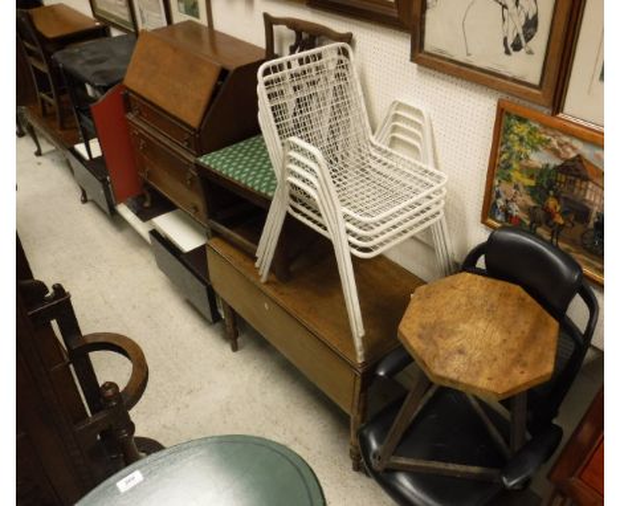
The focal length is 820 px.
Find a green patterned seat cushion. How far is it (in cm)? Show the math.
Location: (244, 164)
Edge pixels: (203, 155), (277, 182)
Size in pixels = sqrt((277 - 203)**2 + (182 - 155)**2) = 79 px
True size ~ 38.0 cm
Distance = focal length * true size / size in pixels = 820 * 38.0 / 79 = 394.4 cm
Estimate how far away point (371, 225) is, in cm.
333.0
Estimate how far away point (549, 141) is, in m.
3.13
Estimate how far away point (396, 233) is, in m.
3.35
